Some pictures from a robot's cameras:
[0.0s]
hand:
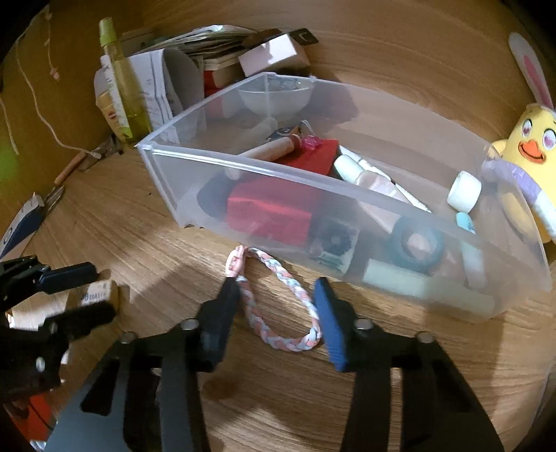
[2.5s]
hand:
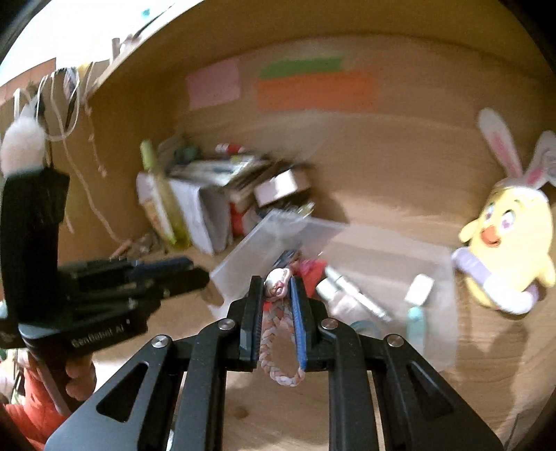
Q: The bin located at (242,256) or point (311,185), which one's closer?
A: bin located at (242,256)
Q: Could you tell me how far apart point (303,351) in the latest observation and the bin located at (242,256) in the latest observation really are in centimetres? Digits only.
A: 20.2
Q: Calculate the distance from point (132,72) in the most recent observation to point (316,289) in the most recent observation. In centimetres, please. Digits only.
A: 52.9
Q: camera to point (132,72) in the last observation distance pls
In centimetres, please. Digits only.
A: 27.7
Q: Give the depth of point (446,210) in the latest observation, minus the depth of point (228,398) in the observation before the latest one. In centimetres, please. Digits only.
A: 18.9
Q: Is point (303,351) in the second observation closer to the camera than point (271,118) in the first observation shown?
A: yes
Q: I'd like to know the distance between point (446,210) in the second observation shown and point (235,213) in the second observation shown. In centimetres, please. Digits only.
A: 37.2
